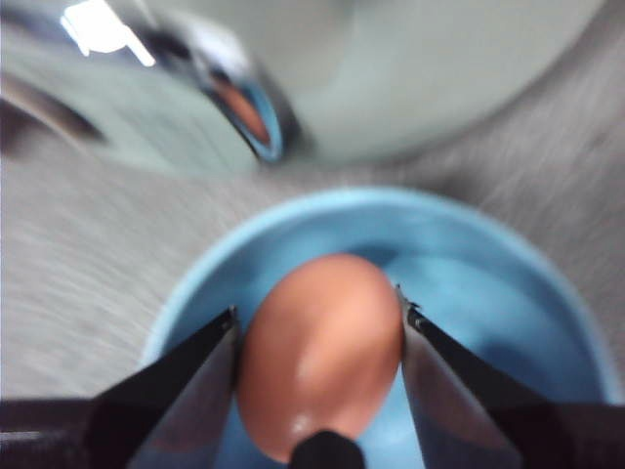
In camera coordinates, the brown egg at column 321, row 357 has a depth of 10 centimeters.
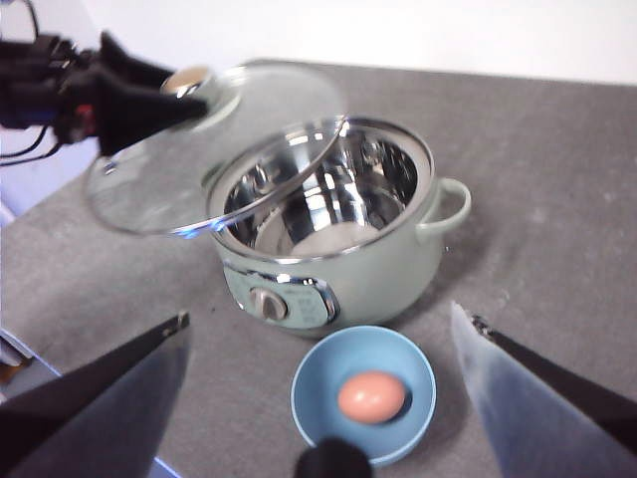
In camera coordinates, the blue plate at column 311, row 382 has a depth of 40 centimeters.
